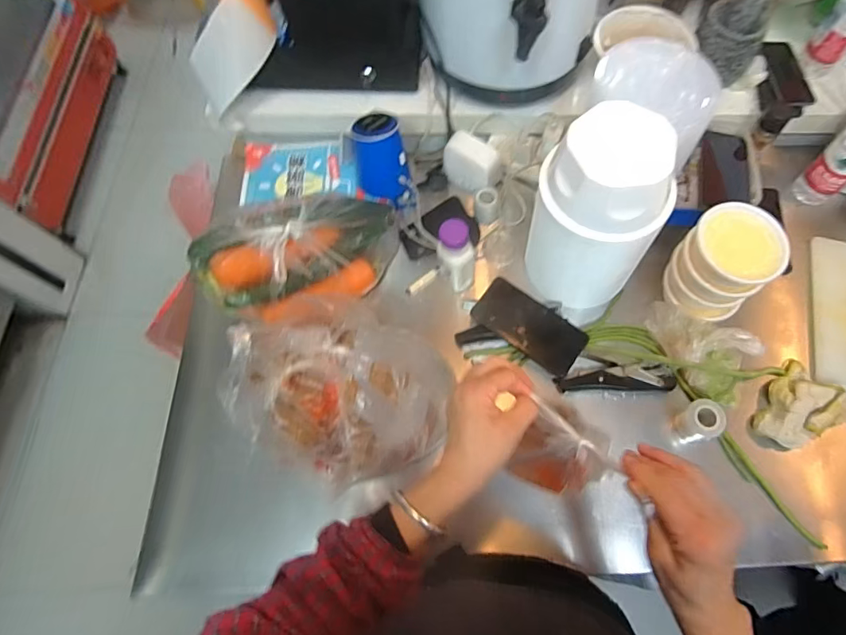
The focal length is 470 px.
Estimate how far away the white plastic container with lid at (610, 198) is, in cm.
64.7
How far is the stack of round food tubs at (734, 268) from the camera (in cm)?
66.4
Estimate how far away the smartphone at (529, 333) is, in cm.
70.6
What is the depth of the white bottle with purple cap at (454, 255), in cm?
70.0
